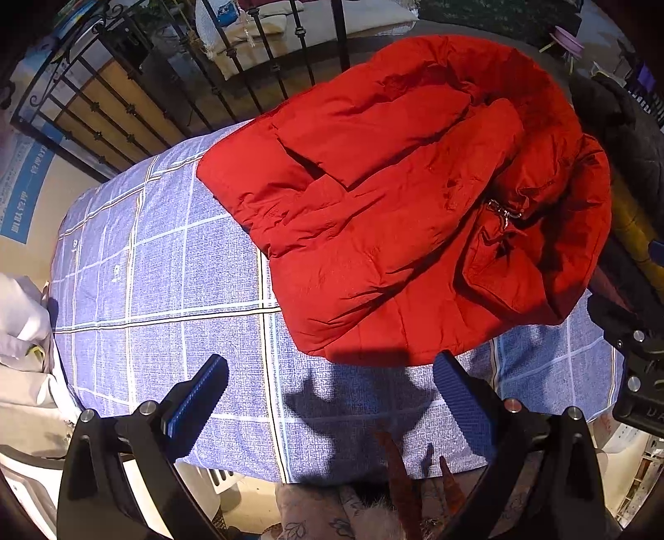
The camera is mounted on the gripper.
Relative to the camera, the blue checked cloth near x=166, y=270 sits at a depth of 46.9 cm.
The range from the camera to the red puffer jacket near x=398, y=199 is 36.9 cm.
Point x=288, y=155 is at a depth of 39.1 cm.
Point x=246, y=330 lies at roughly 41.6 cm from the camera.
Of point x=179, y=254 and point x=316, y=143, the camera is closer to point x=316, y=143.
